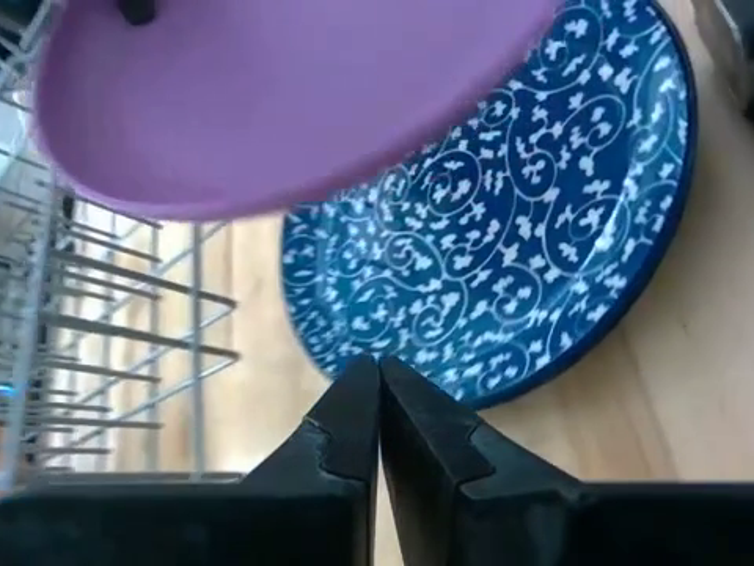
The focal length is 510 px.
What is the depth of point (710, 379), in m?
0.174
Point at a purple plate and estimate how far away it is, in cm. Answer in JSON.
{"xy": [237, 107], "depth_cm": 18.1}
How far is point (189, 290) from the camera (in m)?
0.439
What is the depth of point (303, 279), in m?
0.295
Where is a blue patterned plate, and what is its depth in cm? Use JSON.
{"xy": [468, 268], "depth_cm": 23.5}
